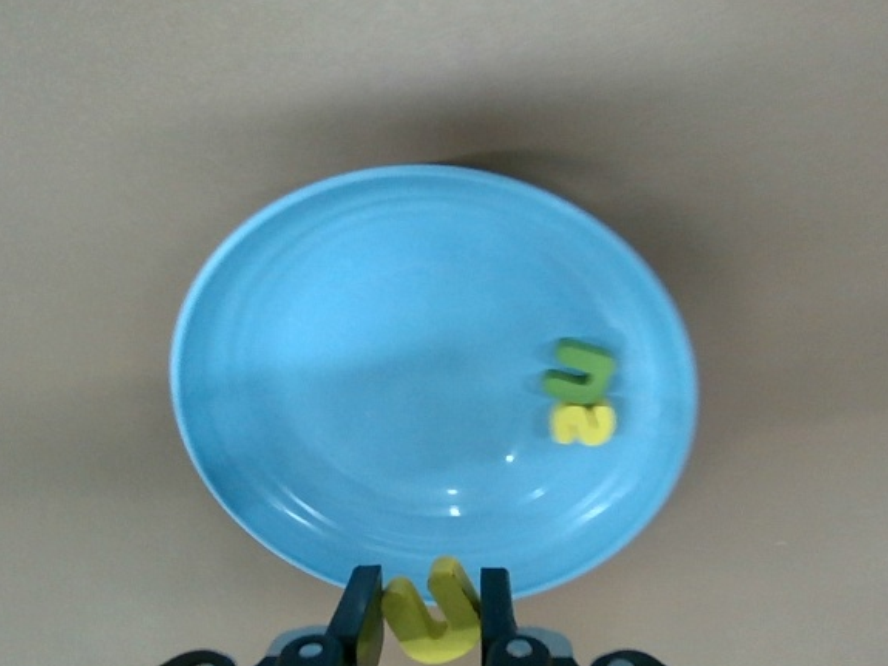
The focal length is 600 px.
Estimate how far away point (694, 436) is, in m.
0.260
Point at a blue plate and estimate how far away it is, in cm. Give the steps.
Pixel: (366, 336)
Edge pixels: (171, 360), (695, 395)
Size in the image = sqrt((695 - 171)**2 + (395 - 360)**2) = 525 px
Physical size ~ 19.2 cm
Depth = focal length * physical size / size in the image = 600 * 19.2 / 525 = 21.9 cm
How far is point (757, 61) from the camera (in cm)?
18.8
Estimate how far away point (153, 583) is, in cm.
31.8
